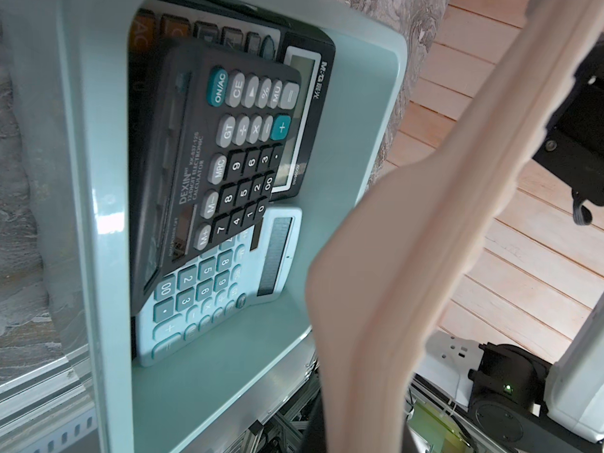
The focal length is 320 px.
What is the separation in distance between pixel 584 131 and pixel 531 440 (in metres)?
0.328

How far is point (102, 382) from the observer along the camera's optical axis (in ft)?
0.547

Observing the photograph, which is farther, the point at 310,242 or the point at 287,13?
the point at 310,242

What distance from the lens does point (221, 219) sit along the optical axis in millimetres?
217

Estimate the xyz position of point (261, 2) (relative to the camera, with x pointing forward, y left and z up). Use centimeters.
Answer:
(12.4, 1.4, 7.9)

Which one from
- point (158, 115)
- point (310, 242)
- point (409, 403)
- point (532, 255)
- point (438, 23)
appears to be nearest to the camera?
point (158, 115)

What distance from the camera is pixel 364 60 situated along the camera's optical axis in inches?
9.60

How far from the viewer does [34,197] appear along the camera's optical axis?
0.238 m

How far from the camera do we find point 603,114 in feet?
0.467

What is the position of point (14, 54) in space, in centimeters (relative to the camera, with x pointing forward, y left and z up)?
(19.6, 14.7, 8.5)

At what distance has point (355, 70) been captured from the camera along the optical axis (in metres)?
0.255

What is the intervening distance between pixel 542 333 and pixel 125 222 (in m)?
0.791

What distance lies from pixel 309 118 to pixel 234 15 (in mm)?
104

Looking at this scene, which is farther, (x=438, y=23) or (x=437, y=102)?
(x=437, y=102)

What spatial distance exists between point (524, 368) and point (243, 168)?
38.3cm

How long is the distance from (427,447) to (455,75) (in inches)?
32.21

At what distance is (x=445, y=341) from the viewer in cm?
41.6

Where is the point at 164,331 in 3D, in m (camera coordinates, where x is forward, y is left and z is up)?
(0.268, 0.100, -0.074)

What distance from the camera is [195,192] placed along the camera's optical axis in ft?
0.602

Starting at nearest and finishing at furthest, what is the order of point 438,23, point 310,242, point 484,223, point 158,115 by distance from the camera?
point 484,223 → point 158,115 → point 310,242 → point 438,23

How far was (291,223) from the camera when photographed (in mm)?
316

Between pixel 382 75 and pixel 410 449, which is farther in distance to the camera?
pixel 382 75

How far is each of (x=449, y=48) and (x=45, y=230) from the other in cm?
68.8
